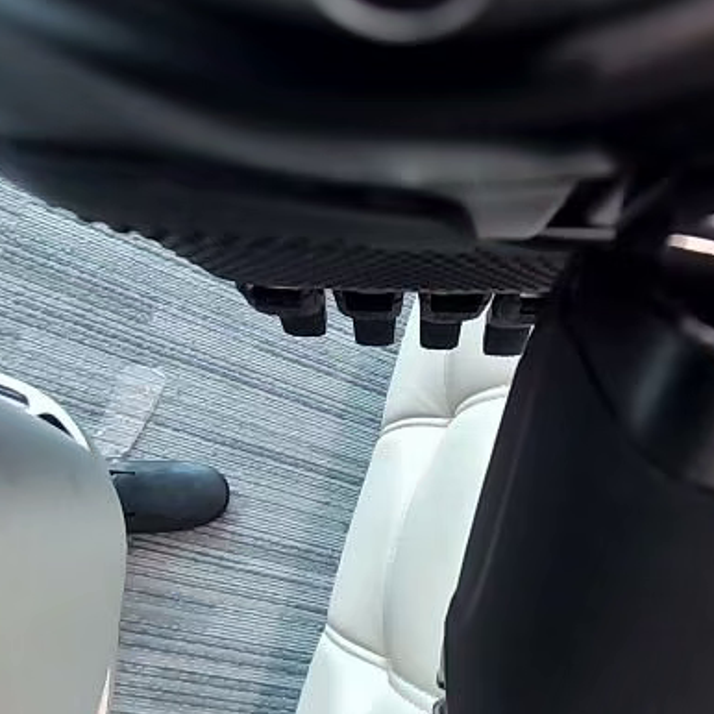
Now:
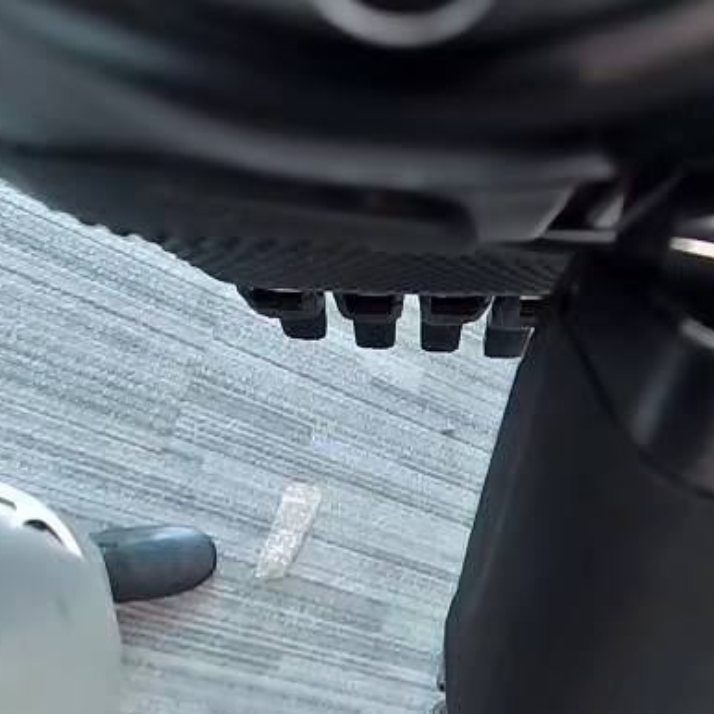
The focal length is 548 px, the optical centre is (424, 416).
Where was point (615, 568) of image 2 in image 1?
on the gripper
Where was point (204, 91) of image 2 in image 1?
on the gripper
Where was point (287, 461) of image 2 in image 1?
[119, 339]
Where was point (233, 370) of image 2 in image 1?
[53, 240]
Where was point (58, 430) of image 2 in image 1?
out of view
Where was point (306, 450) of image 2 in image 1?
[142, 328]
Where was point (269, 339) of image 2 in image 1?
hidden
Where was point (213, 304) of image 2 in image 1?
hidden
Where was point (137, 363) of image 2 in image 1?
out of view
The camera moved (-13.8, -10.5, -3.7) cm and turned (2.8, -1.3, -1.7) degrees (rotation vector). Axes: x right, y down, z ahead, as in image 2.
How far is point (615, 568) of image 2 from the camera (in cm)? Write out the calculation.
Match in image 1: it moves with the camera, so can't triangulate
Estimated depth ≈ 4.9 cm
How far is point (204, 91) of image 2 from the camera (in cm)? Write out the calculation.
Match in image 1: it moves with the camera, so can't triangulate
Estimated depth ≈ 4.2 cm
